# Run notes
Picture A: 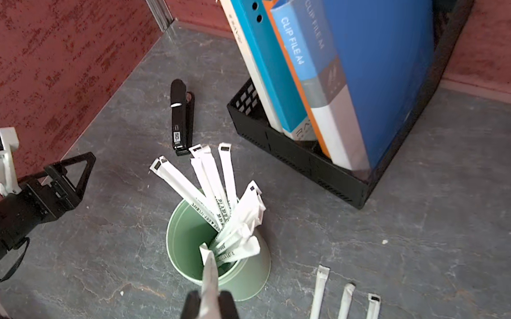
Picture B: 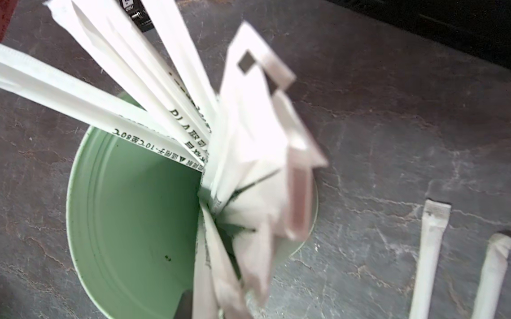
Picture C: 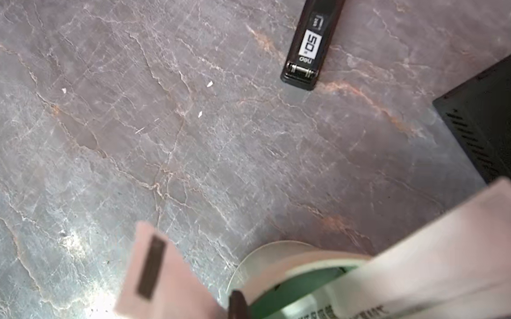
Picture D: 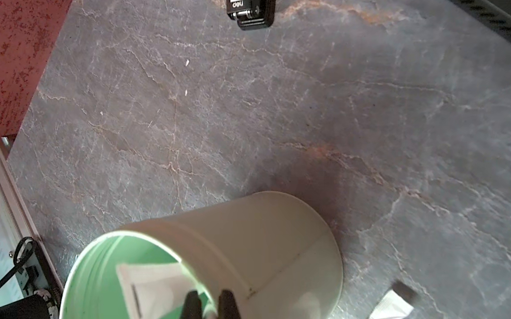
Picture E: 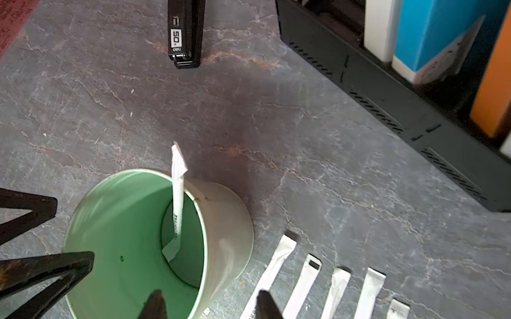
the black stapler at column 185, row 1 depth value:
327 mm.
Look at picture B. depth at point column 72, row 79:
117 mm.
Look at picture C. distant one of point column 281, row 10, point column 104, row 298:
Point column 281, row 10.
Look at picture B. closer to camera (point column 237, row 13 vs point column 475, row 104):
Point column 475, row 104.
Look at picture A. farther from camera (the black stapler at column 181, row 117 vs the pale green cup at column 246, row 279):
The black stapler.
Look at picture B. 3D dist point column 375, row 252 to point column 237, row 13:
234 mm.
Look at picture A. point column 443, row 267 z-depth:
447 mm.
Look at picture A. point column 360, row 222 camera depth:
488 mm.
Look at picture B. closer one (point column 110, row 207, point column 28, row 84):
Point column 28, row 84.
